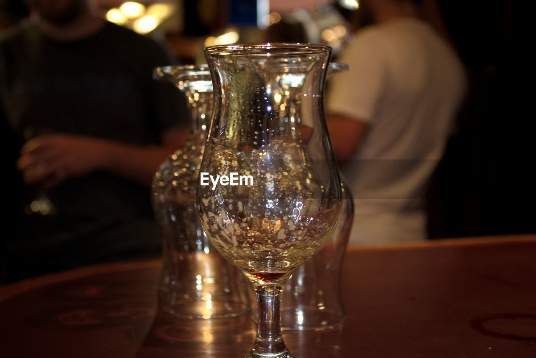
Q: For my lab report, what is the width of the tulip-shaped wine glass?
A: Looks like 3in.
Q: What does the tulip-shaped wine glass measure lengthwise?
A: Around 6in long.
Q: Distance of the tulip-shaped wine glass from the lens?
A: 19in, roughly.
